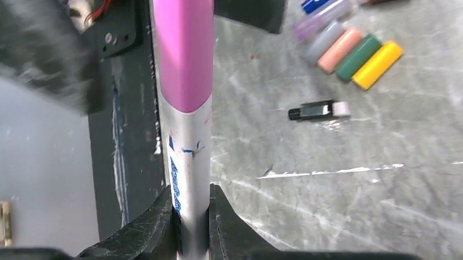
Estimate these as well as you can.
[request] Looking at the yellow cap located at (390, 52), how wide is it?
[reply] 12 millimeters
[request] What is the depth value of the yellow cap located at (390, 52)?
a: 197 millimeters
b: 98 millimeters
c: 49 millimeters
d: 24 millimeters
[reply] a
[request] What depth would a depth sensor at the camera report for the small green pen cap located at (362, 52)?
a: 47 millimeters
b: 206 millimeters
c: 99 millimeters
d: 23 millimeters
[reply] b
